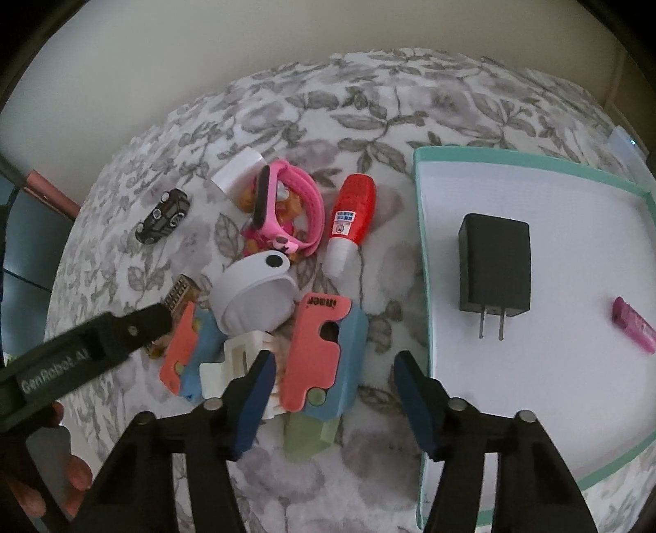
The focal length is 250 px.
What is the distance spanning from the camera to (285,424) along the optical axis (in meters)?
0.145

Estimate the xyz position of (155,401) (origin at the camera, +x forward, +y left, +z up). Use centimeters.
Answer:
(17.5, 16.5, -10.5)

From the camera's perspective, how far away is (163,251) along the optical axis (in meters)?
0.226

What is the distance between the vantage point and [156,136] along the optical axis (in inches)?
14.47

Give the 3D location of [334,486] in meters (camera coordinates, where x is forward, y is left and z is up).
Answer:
(0.124, -0.001, -0.125)

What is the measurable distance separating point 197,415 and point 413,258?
145 millimetres

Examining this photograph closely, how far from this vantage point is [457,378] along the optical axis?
0.126m

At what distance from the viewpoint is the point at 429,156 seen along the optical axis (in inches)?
5.83

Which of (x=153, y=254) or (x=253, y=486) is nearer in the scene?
(x=253, y=486)

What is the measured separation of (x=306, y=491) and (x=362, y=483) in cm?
3.9

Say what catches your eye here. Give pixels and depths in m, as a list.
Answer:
- pink watch [287, 204]: 0.168 m
- white clip [233, 364]: 0.142 m

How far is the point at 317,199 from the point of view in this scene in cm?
17.3

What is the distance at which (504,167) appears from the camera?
14.0 cm

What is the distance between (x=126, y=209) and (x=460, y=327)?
46.6 cm

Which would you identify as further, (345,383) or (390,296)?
(390,296)

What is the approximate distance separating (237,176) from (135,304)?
7.26 inches

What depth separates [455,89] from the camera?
180 millimetres
